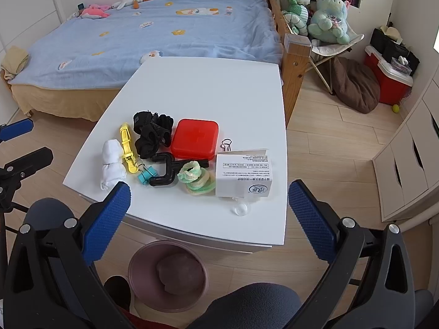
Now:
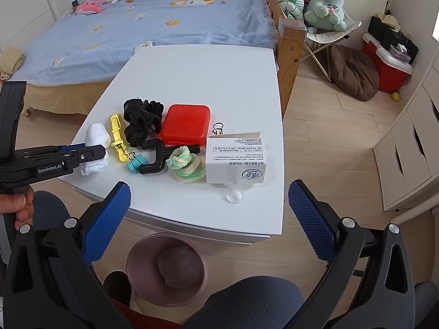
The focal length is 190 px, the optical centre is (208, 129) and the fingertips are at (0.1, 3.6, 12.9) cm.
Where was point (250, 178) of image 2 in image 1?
[257, 193]
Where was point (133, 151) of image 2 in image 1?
[143, 163]
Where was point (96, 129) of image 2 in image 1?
[113, 145]
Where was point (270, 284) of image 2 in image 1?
[271, 291]
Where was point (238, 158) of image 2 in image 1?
[246, 174]
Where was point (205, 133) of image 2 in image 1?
[213, 148]
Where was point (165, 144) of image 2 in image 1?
[175, 158]
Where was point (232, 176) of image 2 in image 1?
[240, 190]
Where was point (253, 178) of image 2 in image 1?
[259, 192]
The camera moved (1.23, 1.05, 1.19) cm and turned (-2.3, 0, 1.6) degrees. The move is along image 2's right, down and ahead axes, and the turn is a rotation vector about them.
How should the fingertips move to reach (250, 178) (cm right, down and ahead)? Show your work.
In image 1: (257, 193)
Lens distortion: small
Without the rotation = (257, 193) rotated by (2.3, 0, -1.6) degrees = (258, 183)
Shift in x = 258 - 250 = 8 px, too small to triangulate
Depth: about 20.0 cm
Right of the camera: about 4.7 cm
Down from the camera: about 5.4 cm
Offset = (right, down, depth) - fingertips = (4.7, 5.4, 20.0) - (0.1, 3.6, 12.9) = (4.6, 1.8, 7.1) cm
Is that point where the fingertips would close? no
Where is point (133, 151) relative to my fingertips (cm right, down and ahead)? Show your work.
In image 1: (143, 163)
Lens distortion: too large to triangulate
Depth: about 25.7 cm
Right of the camera: about -10.7 cm
Down from the camera: about 3.2 cm
Offset = (right, down, depth) - fingertips = (-10.7, 3.2, 25.7) - (0.1, 3.6, 12.9) = (-10.8, -0.4, 12.8) cm
Is that point where the fingertips would close? no
